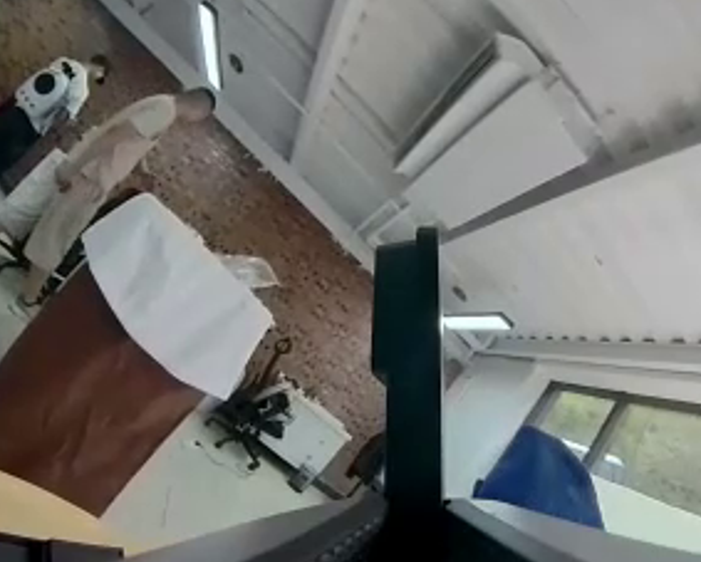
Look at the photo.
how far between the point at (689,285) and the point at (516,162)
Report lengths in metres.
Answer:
1.43 m
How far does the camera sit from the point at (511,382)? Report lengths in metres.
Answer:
3.77 m
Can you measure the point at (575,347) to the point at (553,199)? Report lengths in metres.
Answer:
1.81 m
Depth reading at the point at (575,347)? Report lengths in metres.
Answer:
3.15 m
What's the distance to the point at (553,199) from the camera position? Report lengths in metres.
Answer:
2.11 m
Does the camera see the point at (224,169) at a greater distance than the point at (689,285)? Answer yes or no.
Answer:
Yes
